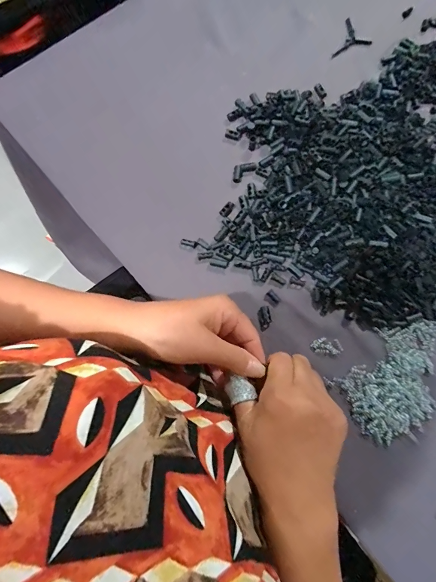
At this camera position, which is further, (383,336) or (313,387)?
(383,336)

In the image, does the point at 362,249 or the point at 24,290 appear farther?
the point at 362,249

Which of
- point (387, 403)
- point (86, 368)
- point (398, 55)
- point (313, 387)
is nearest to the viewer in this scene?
point (86, 368)

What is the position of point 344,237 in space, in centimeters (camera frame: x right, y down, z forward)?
(13.7, -5.7, 35.0)

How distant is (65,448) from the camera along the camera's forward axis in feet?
0.586

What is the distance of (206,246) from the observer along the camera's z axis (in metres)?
0.366

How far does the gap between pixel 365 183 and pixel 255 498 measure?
331mm

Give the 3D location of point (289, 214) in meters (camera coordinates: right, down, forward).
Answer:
(0.078, -0.085, 0.359)

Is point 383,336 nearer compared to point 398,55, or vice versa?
point 383,336

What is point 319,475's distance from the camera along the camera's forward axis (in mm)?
250

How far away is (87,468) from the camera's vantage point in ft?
0.587

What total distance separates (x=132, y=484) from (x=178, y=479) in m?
0.032

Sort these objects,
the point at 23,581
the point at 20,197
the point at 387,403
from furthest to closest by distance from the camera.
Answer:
the point at 20,197, the point at 387,403, the point at 23,581

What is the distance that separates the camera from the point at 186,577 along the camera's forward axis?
177 millimetres

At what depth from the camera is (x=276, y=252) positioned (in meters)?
0.363

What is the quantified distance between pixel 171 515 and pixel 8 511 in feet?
0.284

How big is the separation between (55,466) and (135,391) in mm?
60

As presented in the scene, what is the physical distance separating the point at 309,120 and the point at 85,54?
12.71 inches

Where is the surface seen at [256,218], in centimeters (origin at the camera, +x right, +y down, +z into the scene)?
(4.3, -8.1, 36.6)

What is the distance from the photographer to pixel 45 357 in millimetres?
205

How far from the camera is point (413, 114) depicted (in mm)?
406

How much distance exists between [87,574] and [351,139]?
0.442m

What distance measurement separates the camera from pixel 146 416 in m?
0.211
